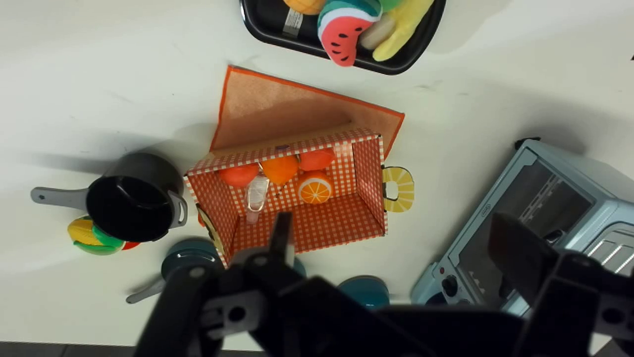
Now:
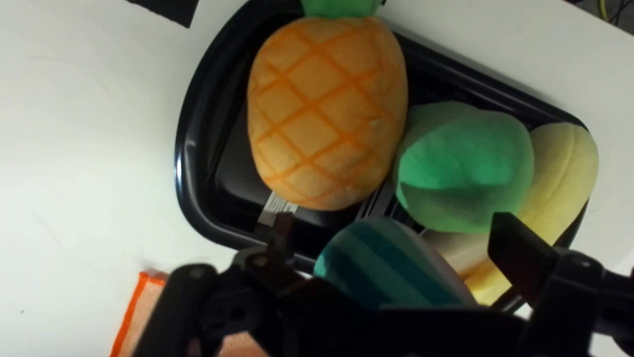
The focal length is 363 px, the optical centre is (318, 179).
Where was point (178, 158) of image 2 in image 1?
[240, 2]
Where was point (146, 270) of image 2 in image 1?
[230, 65]
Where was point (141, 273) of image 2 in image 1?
[228, 66]
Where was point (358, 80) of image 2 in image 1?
out of view
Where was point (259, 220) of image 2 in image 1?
[283, 30]
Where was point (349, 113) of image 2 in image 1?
out of view
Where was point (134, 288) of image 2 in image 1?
[225, 75]
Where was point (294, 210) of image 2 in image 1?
[299, 22]
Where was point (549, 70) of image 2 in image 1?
out of view
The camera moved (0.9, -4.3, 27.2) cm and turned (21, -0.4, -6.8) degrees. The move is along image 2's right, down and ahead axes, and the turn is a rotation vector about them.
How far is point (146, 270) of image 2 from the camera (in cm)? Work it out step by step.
Match in image 1: (230, 65)
Lens distortion: small
With the camera's turn undone = (230, 65) rotated by (-21, 0.4, 6.8) degrees = (243, 192)
Disparity in x = 243 − 146 = 97 px
Pixels from centre = 243 − 318 = -75 px
Depth = (focal length × move right − pixels from centre × move ahead) / disparity = (363 × 0.9 − (-75) × 27.2) / 97 = (326.7 − (-2040)) / 97 = 2366.7 / 97 = 24.4 cm
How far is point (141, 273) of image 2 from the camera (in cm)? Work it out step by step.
Match in image 1: (228, 66)
Lens distortion: small
With the camera's turn undone = (228, 66) rotated by (-21, 0.4, 6.8) degrees = (241, 193)
Disparity in x = 241 − 141 = 100 px
Pixels from centre = 241 − 318 = -77 px
Depth = (focal length × move right − pixels from centre × move ahead) / disparity = (363 × 0.9 − (-77) × 27.2) / 100 = (326.7 − (-2094.4)) / 100 = 2421.1 / 100 = 24.2 cm
